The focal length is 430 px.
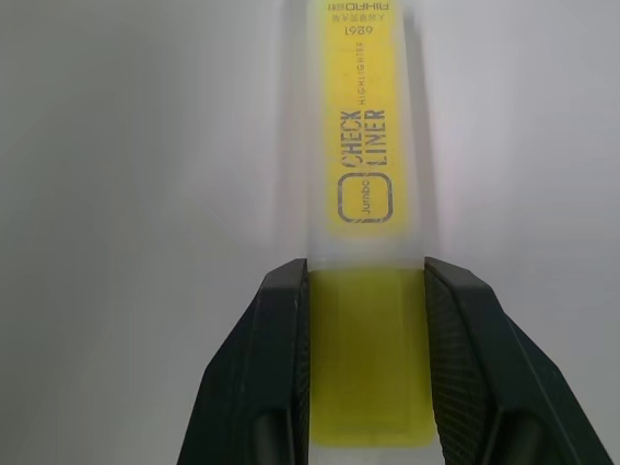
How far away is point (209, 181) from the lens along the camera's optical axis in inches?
4.48

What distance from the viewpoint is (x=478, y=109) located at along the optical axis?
0.392 ft

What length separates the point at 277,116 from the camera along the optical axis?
0.118m

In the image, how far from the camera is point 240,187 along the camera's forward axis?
0.113 m

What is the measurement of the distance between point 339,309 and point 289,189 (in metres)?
0.039

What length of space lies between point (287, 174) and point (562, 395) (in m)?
0.077

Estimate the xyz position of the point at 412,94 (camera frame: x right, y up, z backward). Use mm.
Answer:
(28, 38, -119)

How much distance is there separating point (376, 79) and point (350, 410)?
0.070m

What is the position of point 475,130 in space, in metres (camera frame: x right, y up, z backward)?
(0.045, 0.028, -0.118)

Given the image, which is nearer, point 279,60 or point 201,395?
point 201,395

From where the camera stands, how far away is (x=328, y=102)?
0.311 ft

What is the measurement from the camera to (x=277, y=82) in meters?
0.121

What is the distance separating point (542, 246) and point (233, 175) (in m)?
0.083

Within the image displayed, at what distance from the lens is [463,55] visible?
0.406 feet

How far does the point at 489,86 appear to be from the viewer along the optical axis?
0.122 metres

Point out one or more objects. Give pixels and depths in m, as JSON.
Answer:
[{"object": "highlighter", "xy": [370, 299], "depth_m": 0.086}]

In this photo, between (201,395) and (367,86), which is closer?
(201,395)
